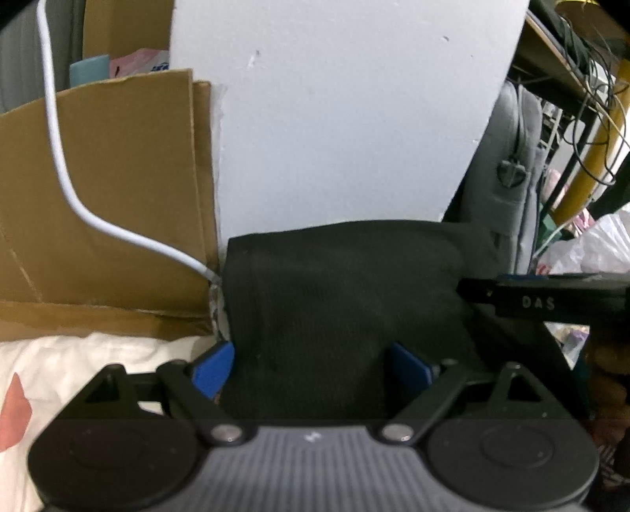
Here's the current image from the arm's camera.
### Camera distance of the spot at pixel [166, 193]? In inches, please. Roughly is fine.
6 inches

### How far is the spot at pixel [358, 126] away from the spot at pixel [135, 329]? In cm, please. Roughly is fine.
25 centimeters

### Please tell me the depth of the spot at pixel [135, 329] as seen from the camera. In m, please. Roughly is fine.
0.23 meters

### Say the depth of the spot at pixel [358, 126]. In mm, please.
175 millimeters

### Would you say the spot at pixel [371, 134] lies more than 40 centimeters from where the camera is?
no

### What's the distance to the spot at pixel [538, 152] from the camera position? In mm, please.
204 millimeters

